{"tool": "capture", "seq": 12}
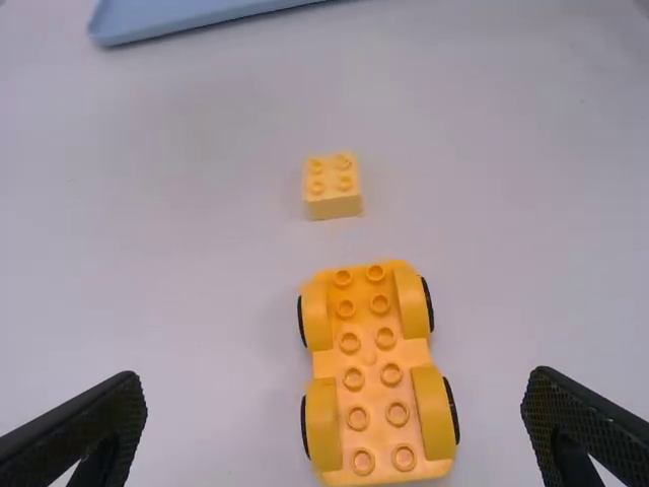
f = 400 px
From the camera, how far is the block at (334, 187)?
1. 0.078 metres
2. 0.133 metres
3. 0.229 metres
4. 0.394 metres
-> 3. 0.229 metres
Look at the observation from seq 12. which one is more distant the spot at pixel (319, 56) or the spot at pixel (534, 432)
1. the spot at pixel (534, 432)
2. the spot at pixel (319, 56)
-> 2. the spot at pixel (319, 56)
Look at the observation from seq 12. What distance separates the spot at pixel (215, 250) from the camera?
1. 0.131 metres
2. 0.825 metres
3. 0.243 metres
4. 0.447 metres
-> 3. 0.243 metres
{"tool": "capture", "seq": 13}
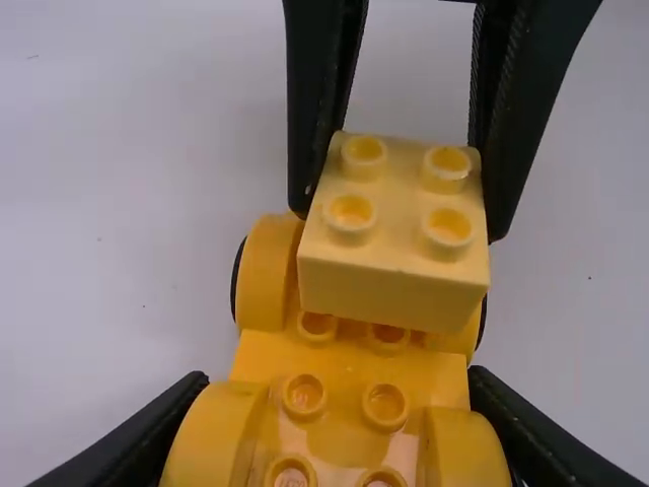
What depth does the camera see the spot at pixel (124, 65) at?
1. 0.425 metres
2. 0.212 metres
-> 2. 0.212 metres
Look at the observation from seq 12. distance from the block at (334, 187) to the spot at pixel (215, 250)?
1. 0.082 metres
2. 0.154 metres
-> 1. 0.082 metres
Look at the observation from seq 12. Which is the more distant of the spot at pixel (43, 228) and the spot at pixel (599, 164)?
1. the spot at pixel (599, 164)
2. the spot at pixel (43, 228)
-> 2. the spot at pixel (43, 228)
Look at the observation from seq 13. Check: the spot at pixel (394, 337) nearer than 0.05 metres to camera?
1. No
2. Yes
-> 1. No
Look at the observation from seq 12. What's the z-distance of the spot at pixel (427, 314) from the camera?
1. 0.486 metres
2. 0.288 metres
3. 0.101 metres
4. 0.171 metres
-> 4. 0.171 metres
